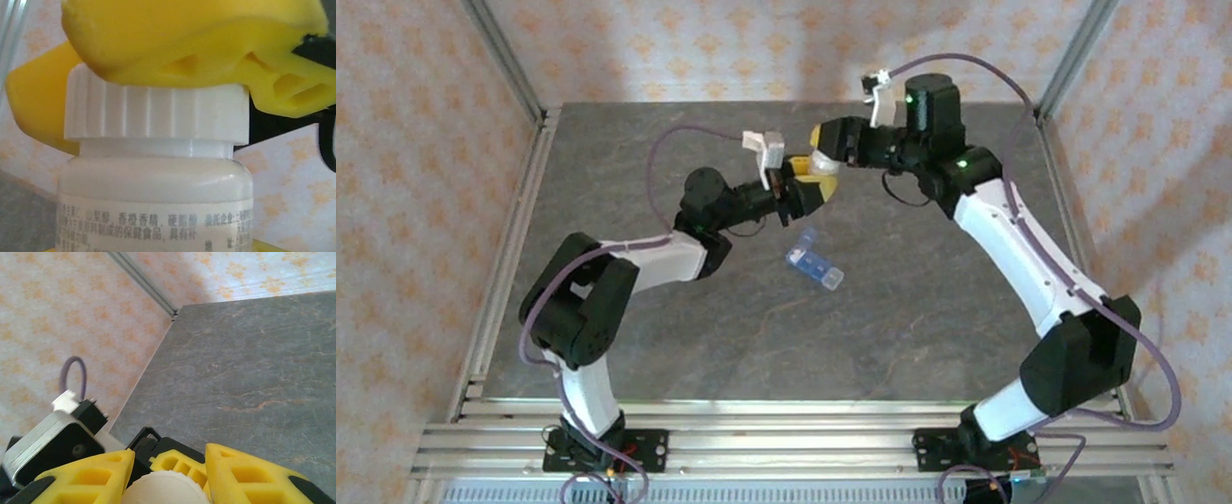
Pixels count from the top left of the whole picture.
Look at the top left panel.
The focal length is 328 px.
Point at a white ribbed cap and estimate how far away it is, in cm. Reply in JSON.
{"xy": [155, 115], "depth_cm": 6.0}
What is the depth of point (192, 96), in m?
0.061
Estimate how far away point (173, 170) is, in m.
0.059
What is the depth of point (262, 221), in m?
0.646
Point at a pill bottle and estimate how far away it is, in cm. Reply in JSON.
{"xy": [154, 211], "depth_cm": 5.8}
